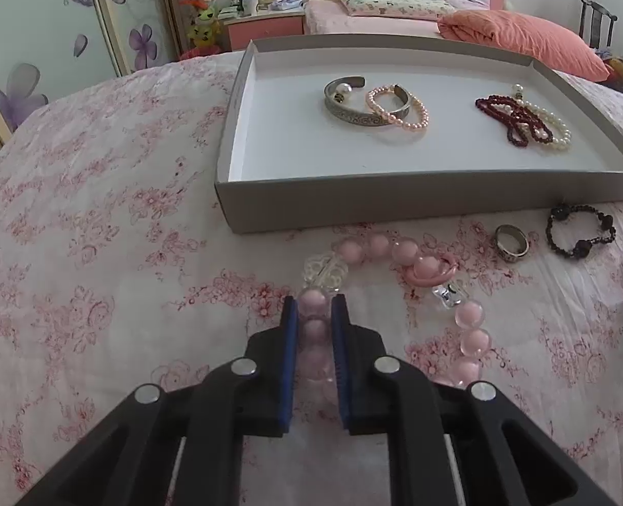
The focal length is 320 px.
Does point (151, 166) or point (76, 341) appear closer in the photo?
point (76, 341)

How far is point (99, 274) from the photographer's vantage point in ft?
0.468

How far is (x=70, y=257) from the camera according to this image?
149 mm

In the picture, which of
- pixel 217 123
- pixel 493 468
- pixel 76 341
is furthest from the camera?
pixel 217 123

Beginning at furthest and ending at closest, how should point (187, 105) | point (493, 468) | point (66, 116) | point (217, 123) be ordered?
1. point (66, 116)
2. point (187, 105)
3. point (217, 123)
4. point (493, 468)

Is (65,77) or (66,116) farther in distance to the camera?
(65,77)

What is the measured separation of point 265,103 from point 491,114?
18.6 cm

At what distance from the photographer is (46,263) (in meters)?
0.147

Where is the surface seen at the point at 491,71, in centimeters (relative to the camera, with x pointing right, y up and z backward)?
(19.8, 19.4, -26.0)

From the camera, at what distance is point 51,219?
0.551 ft

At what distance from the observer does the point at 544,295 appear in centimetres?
12.6

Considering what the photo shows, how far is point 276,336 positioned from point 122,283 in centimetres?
9.8

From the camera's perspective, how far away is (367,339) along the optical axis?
0.090m

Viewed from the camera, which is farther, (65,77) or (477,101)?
(65,77)

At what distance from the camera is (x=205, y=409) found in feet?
0.198

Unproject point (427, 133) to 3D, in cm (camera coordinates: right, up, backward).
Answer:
(8.1, 8.2, -19.7)

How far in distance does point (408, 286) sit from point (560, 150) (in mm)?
197

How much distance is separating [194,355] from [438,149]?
0.184 metres

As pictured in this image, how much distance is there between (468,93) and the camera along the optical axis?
0.770ft

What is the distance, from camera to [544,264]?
0.136m

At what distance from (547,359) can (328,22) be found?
1.603m

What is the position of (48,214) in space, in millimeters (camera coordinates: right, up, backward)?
(-195, 24, -172)

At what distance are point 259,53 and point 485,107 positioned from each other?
8.28 inches
